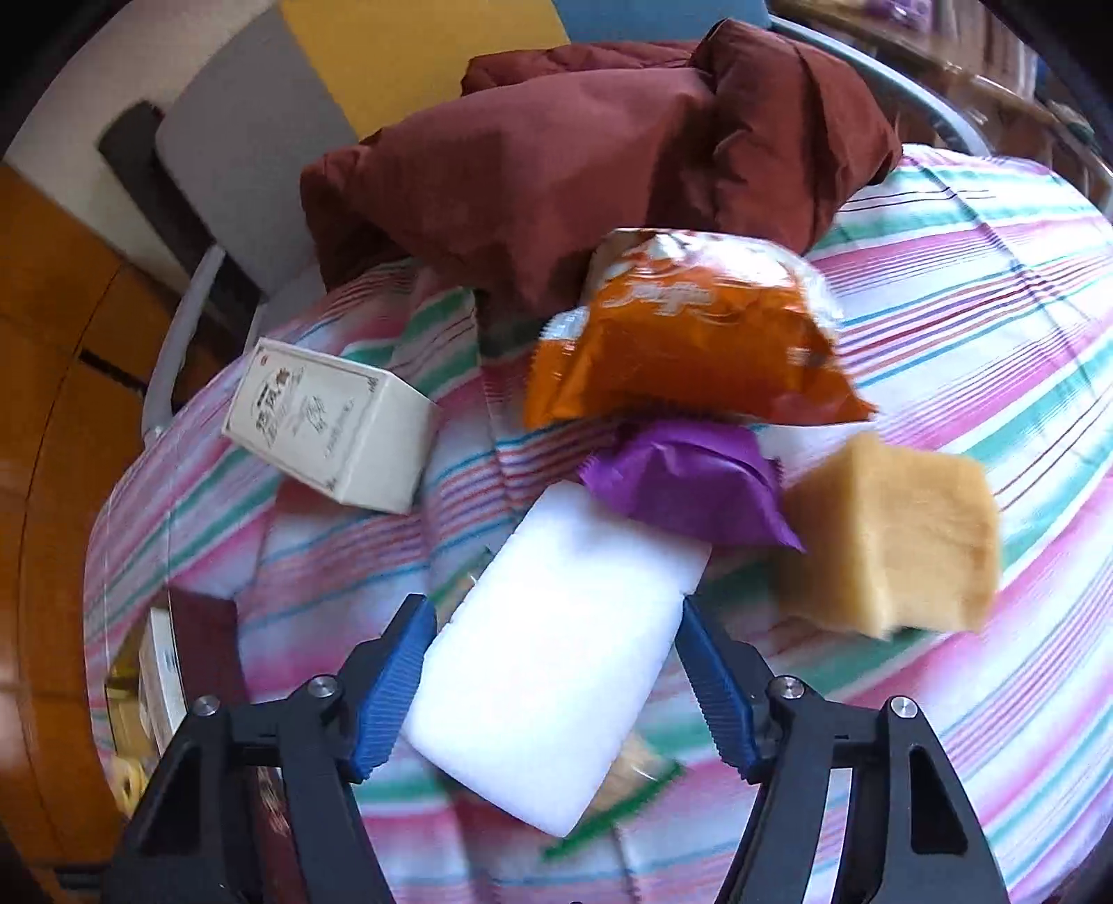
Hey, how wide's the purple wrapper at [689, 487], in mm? 36
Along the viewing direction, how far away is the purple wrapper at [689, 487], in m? 0.118
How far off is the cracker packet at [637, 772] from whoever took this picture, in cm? 11.5
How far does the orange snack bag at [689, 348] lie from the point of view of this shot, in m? 0.120
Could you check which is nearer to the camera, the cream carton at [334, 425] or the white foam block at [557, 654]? white foam block
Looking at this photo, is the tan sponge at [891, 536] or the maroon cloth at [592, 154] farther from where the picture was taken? maroon cloth
